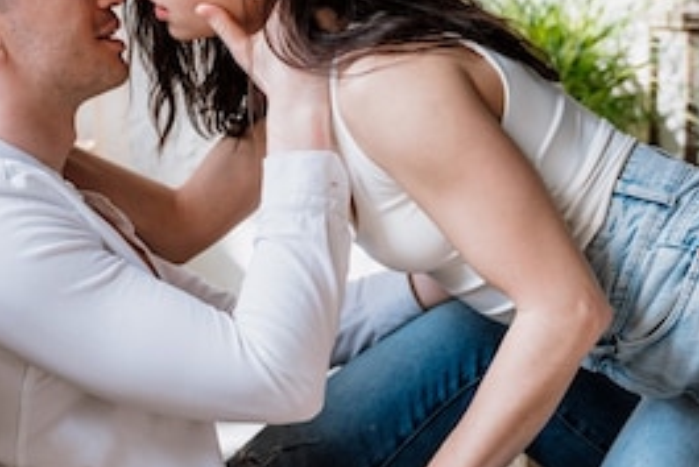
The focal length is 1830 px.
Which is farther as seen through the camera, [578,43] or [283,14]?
[578,43]

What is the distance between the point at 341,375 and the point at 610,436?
335 millimetres

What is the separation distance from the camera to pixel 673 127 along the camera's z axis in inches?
157

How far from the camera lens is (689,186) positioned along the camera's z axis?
1.94 meters

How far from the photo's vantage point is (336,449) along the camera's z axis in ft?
6.88

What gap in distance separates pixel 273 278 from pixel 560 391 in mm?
320

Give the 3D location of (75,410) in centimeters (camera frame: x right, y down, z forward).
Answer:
(-25, 16, 164)

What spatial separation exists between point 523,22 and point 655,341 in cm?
185

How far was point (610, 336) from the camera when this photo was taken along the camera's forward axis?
1.95 meters

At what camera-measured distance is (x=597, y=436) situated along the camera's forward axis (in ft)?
7.42

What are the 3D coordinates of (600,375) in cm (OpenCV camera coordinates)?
(30, 17, 225)

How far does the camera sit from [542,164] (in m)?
1.92

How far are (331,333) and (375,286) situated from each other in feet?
2.24

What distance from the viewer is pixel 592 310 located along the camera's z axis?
1745 millimetres

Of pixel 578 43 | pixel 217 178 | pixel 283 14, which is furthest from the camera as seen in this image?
pixel 578 43

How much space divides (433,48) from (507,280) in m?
0.24

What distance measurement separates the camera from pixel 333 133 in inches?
71.7

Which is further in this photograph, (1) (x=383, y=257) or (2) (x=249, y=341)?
(1) (x=383, y=257)

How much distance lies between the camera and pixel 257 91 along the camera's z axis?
212 cm

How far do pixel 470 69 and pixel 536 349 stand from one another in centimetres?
29

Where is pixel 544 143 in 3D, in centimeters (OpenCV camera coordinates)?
(20, -9, 190)

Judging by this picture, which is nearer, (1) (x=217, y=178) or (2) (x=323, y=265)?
(2) (x=323, y=265)

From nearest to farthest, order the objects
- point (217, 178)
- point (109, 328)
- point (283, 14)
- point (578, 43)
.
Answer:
1. point (109, 328)
2. point (283, 14)
3. point (217, 178)
4. point (578, 43)
